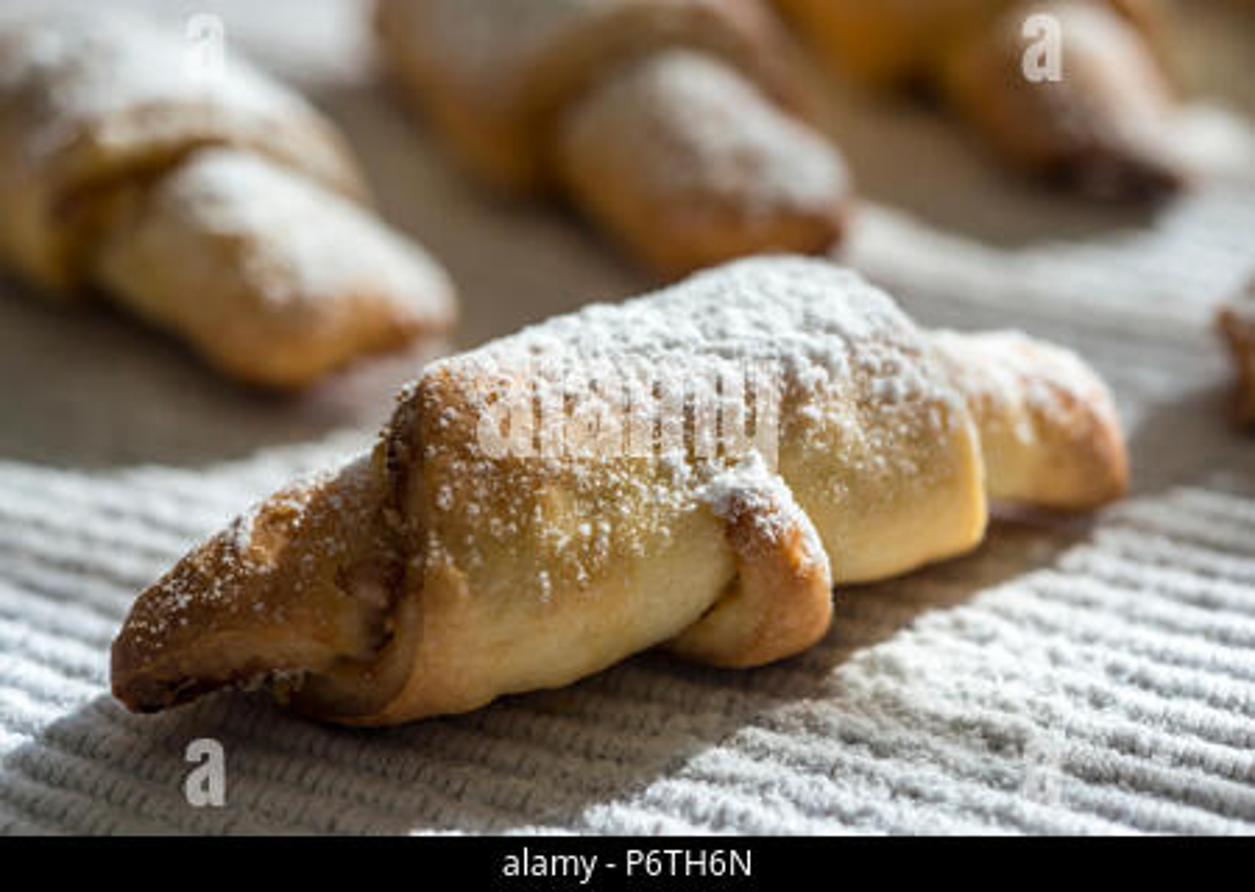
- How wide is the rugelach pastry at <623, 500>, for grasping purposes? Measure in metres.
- 0.03 meters.
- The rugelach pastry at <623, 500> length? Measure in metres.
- 0.09 meters.
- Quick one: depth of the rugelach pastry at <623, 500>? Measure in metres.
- 0.19 meters.
